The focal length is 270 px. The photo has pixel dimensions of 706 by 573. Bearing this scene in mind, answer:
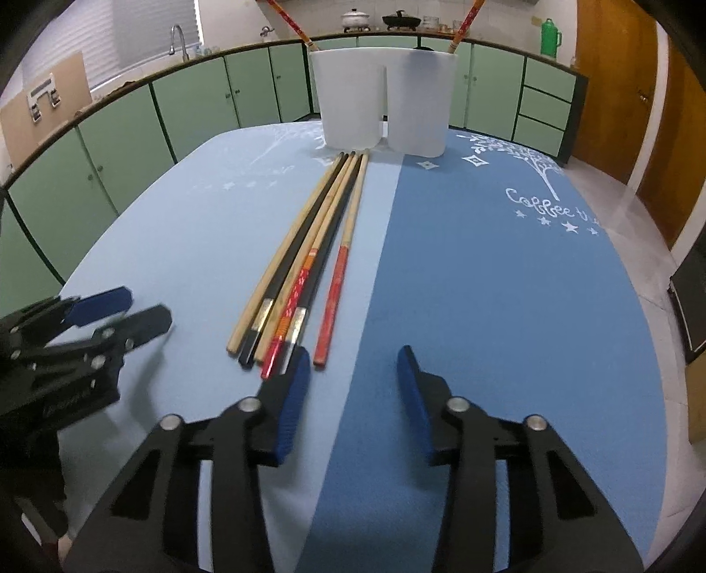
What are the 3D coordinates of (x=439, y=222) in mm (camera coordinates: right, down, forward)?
(64, -49, 191)

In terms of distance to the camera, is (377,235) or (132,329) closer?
(132,329)

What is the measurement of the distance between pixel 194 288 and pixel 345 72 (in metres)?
0.243

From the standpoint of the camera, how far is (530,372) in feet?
0.376

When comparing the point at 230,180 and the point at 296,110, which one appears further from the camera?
the point at 296,110

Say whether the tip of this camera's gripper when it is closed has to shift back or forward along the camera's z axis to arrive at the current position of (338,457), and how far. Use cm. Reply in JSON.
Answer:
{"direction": "back", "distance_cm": 3.0}

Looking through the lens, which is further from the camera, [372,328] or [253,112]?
[253,112]

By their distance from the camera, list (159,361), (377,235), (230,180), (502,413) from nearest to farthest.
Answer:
(502,413)
(159,361)
(377,235)
(230,180)

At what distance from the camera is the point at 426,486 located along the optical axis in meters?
0.088

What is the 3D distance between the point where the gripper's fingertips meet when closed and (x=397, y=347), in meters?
0.022

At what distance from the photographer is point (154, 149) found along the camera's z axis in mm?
961

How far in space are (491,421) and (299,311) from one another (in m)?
0.108

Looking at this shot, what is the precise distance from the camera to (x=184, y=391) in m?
0.118

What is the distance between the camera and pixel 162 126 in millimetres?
938

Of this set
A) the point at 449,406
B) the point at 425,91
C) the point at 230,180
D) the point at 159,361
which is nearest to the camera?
the point at 449,406

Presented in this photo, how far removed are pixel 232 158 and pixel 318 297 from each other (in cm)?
27.0

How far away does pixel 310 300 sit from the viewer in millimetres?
150

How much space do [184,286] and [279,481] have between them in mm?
143

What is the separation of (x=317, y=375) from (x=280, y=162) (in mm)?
246

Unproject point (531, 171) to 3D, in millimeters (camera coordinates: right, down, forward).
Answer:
(214, -141, 253)

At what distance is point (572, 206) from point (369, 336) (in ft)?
0.858

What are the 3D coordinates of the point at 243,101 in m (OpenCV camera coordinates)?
(-0.703, -1.183, 1.307)

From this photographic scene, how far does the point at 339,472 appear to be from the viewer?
0.095 metres

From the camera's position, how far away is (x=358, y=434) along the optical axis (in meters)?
0.105

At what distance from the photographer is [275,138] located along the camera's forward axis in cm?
33.2

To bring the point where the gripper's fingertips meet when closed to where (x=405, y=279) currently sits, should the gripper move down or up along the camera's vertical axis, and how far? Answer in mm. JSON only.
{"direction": "up", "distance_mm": 42}

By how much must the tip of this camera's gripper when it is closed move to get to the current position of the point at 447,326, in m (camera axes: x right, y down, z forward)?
(0.048, -0.016, 0.007)
